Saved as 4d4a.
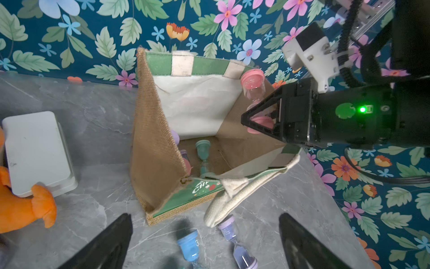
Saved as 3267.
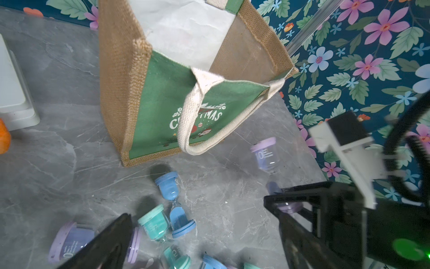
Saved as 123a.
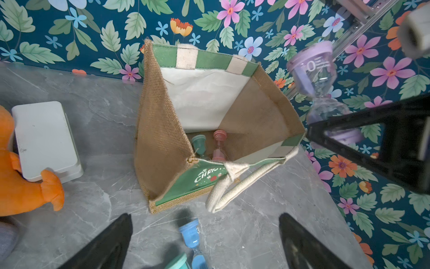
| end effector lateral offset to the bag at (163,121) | left by 2.0 in |
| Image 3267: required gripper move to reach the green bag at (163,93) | left by 1.9 in, up by 2.1 in and forward by 4.1 in |
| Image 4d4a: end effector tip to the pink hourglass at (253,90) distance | 9.3 in |
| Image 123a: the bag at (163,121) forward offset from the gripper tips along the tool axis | 3.9 in |
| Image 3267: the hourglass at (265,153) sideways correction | right by 3.3 in |
